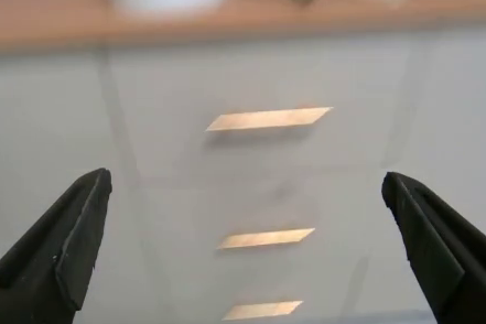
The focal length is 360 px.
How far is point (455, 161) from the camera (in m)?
0.607
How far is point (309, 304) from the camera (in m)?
0.828
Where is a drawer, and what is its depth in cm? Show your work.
Pixel: (179, 84)
Opposite edges: (123, 115), (396, 100)
Size in the image = √((396 - 123)² + (115 - 100)²) = 273 px
True size ≈ 39.4 cm
Distance from the camera = focal length · true size / size in the image = 360 · 39.4 / 273 = 52.0 cm
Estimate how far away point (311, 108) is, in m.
0.517
